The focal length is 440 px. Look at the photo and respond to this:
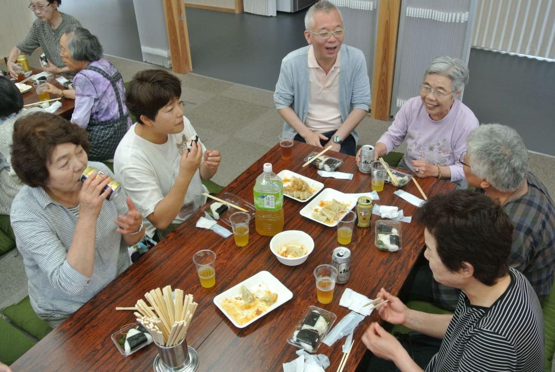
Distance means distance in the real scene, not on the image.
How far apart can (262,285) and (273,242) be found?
219 mm

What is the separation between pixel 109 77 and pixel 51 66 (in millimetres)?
1013

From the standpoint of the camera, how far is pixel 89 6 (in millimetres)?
9227

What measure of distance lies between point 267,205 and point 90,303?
2.60ft

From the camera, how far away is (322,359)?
1431mm

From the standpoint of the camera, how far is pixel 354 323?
155 centimetres

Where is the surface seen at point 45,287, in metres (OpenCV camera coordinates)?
(-0.99, 0.43, 1.86)

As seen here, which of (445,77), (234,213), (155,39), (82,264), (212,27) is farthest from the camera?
(212,27)

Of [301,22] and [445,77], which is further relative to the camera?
[301,22]

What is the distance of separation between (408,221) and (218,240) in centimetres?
89

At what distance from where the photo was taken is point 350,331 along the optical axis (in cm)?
153

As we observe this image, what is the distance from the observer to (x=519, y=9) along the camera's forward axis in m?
5.66

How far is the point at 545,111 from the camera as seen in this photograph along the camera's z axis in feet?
15.5

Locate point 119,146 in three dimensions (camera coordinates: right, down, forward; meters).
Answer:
(-0.82, -0.20, 2.26)

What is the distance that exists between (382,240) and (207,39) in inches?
241

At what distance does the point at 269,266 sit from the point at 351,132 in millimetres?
1701

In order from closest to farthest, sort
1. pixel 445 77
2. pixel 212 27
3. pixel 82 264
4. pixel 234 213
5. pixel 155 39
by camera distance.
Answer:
pixel 82 264 < pixel 234 213 < pixel 445 77 < pixel 155 39 < pixel 212 27

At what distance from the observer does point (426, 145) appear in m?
2.78

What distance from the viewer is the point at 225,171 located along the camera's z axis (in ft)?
13.3

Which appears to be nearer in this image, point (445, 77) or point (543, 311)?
point (543, 311)

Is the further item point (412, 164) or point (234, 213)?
point (412, 164)

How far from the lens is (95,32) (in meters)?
7.68

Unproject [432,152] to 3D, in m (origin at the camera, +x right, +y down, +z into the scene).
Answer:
(0.98, -0.21, 2.77)
